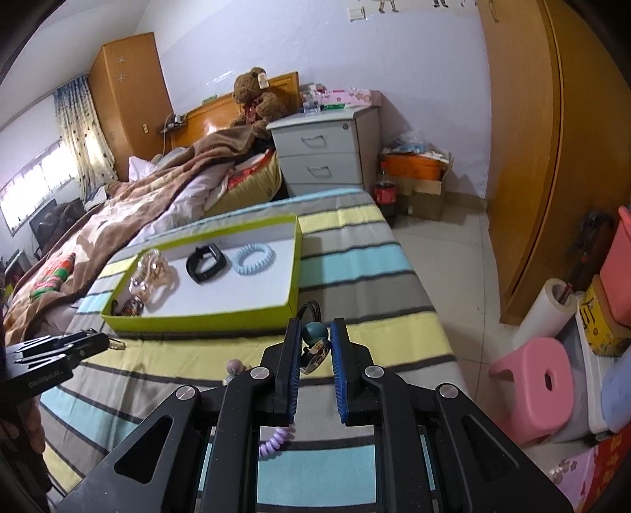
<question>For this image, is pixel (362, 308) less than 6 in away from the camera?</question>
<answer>nope</answer>
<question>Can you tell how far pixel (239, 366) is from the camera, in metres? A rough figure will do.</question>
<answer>0.18 m</answer>
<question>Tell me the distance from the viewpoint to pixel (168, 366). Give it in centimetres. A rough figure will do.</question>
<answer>20 cm</answer>
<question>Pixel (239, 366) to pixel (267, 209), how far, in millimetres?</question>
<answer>290 mm</answer>
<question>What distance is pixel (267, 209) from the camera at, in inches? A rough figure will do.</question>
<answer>16 in</answer>
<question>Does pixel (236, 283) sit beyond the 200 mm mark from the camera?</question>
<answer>yep</answer>
